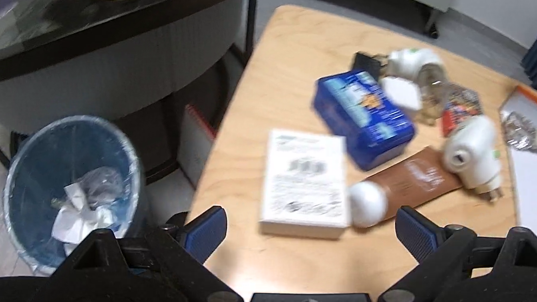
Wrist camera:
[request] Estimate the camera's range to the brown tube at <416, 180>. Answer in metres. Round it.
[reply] ~0.23m
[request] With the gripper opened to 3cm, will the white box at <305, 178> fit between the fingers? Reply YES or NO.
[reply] NO
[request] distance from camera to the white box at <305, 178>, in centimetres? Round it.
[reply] ~21cm
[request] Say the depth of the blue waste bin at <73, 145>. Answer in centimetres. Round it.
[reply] ~34cm
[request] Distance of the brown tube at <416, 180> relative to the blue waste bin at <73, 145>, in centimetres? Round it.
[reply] ~46cm
